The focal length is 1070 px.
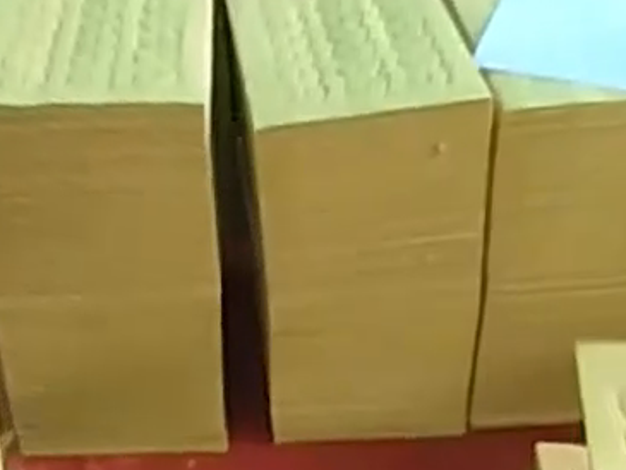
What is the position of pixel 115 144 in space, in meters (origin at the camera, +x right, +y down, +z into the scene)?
(-0.094, -0.043, 0.518)

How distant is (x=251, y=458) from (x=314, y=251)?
0.142 m

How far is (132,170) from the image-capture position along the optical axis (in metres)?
0.528

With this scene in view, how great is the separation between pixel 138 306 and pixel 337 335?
0.110 meters

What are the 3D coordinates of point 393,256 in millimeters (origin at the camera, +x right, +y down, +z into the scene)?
(43, 12, 567)

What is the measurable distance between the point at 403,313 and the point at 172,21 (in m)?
0.197

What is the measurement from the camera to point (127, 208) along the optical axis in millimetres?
538

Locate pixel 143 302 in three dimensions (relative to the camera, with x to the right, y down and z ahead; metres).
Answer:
(-0.091, 0.036, 0.576)

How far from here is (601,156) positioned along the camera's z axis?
0.557m

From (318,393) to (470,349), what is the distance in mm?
91

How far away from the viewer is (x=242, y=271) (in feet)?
1.992

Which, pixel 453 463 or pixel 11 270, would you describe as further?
pixel 453 463

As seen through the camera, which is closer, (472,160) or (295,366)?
(472,160)

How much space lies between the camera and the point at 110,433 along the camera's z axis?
2.020ft

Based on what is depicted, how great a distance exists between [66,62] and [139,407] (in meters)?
0.200

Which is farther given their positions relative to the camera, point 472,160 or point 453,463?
point 453,463

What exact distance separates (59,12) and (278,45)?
0.114 meters

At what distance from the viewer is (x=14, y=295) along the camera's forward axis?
55.9cm

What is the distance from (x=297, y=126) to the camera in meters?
0.520

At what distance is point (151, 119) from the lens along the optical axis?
51.3cm

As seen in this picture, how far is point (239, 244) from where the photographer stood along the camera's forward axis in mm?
603
